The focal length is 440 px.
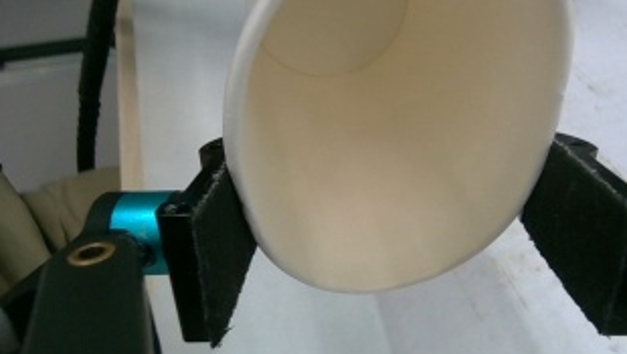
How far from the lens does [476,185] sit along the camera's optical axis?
0.369ft

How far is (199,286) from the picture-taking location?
0.080 metres

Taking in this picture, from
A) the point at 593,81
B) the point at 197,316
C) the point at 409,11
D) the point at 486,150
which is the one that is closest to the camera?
the point at 197,316

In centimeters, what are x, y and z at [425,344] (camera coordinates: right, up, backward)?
(5.0, -7.5, -19.0)

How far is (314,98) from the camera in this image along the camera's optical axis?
0.508ft

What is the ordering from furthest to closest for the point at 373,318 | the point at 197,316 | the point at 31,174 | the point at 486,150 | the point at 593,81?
the point at 31,174 → the point at 593,81 → the point at 373,318 → the point at 486,150 → the point at 197,316

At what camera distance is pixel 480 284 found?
20.5 centimetres

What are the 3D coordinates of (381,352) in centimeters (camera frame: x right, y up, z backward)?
(3.0, -7.8, -19.0)

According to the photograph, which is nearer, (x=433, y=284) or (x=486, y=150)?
(x=486, y=150)

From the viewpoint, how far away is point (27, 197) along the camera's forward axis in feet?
1.241

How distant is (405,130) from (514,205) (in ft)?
0.150

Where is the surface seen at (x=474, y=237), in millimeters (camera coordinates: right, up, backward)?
(41, -16, -109)

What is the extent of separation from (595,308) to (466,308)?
125mm

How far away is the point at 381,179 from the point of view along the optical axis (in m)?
0.130

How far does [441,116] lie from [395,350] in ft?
0.371

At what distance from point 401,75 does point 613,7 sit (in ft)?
1.025

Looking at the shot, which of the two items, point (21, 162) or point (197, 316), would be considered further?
point (21, 162)

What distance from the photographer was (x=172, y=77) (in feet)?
1.046

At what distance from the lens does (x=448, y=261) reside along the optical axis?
0.109m

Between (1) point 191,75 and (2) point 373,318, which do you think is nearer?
(2) point 373,318

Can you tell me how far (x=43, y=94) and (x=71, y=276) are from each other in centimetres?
139.0

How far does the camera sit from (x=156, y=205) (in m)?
0.086

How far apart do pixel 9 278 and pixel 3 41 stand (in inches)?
52.46
